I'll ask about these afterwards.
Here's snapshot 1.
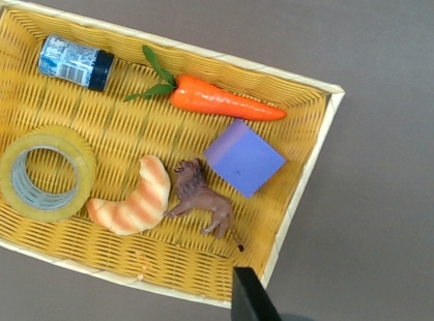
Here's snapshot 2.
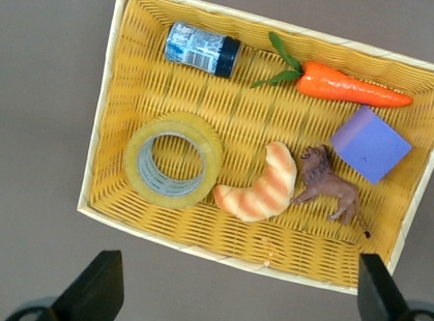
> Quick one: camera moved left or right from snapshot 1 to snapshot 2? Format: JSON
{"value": "left"}
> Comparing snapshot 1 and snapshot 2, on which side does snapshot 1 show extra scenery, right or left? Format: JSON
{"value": "right"}
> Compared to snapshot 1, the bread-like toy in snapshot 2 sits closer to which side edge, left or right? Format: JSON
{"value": "right"}
